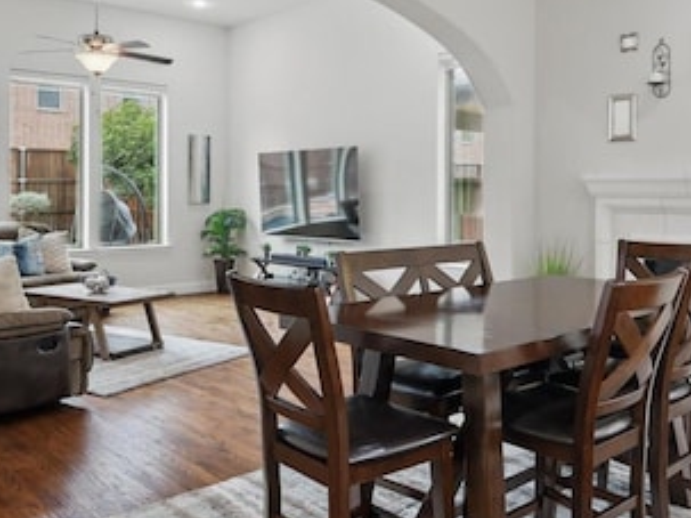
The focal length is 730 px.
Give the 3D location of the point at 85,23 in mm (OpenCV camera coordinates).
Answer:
(-2766, -2514, 7619)

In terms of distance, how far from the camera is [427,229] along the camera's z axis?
21.6ft

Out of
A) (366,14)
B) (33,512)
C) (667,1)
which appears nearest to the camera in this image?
(33,512)

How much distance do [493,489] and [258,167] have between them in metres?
6.73

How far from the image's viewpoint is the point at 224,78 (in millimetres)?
8832

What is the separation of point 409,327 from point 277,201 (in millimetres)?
5979

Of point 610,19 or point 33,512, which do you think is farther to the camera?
point 610,19

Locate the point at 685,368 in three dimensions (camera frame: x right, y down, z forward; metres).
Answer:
(1.11, 0.35, 2.39)

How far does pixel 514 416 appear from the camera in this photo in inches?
89.7

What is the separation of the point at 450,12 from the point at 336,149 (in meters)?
3.12

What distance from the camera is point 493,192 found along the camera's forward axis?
4933 mm

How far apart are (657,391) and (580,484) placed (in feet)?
1.39

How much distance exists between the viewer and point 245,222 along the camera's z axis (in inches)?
343

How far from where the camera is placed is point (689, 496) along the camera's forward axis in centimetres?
292

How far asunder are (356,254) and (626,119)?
2402 mm

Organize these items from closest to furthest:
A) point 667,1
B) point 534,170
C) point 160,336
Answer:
1. point 667,1
2. point 534,170
3. point 160,336

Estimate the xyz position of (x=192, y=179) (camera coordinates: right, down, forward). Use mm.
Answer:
(-1822, -974, 8703)

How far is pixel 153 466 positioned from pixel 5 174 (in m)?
5.01

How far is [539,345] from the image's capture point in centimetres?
201

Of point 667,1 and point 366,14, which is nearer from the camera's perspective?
point 667,1

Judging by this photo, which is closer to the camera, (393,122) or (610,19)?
(610,19)

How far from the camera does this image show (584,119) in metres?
4.62

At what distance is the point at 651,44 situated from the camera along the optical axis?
4.26m
